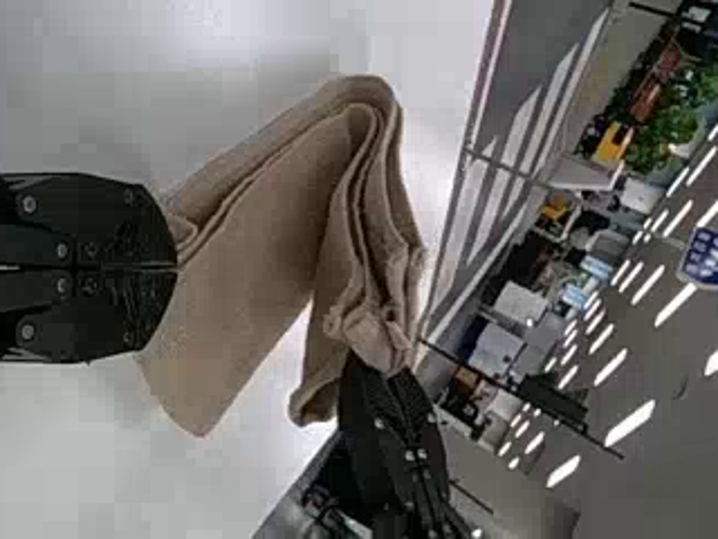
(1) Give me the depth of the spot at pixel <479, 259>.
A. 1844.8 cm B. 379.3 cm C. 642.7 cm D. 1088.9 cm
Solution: C. 642.7 cm
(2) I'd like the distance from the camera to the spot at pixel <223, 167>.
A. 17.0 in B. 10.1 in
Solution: B. 10.1 in
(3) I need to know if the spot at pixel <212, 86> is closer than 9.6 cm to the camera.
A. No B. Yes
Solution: A. No
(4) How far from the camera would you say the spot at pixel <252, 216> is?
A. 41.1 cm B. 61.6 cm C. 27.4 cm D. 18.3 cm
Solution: C. 27.4 cm
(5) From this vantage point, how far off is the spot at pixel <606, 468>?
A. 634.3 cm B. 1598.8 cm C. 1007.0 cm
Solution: A. 634.3 cm
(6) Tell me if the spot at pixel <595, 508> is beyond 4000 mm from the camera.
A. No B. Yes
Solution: B. Yes
